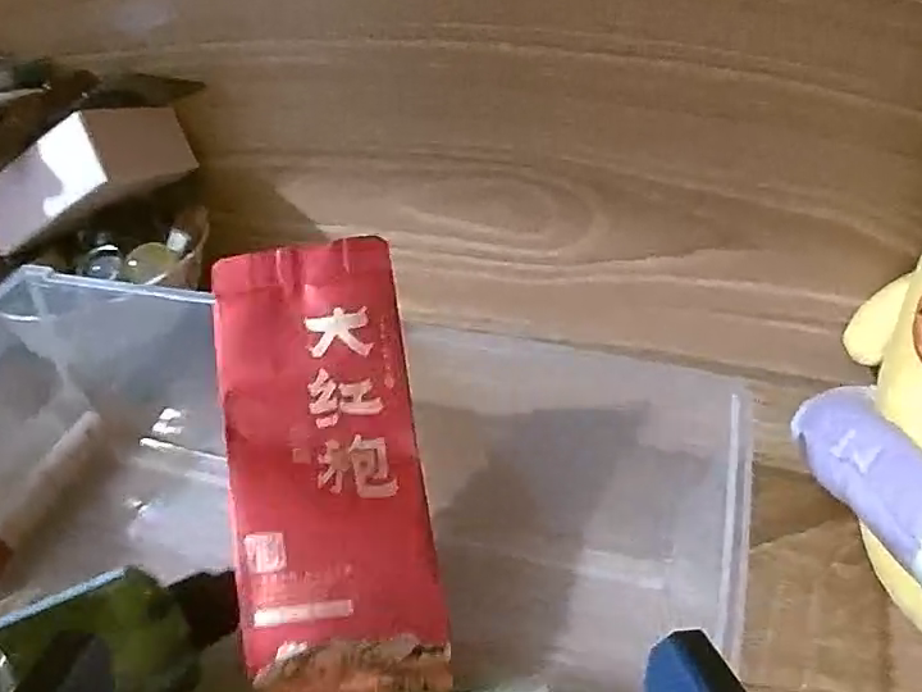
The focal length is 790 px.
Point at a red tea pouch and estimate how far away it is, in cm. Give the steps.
Position in the image: (336, 561)
Edges: (229, 491), (417, 462)
Span in pixels = √((417 - 229)² + (491 - 462)²) = 190 px
True span ≈ 5.4 cm
Distance from the camera = focal length × true span / span in pixels = 790 × 5.4 / 190 = 22.5 cm
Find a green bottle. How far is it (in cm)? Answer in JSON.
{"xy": [150, 626], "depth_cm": 20.3}
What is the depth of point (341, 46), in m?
0.299
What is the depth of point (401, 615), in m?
0.209
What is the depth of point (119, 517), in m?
0.288
